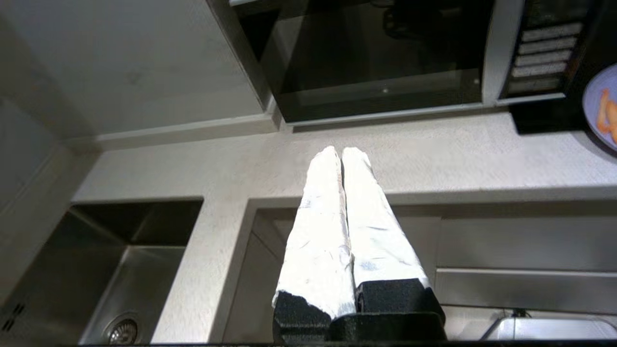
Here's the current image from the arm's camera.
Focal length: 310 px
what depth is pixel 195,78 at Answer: 24.4 inches
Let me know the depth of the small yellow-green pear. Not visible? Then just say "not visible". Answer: not visible
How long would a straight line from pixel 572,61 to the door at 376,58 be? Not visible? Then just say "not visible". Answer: 10.9 inches
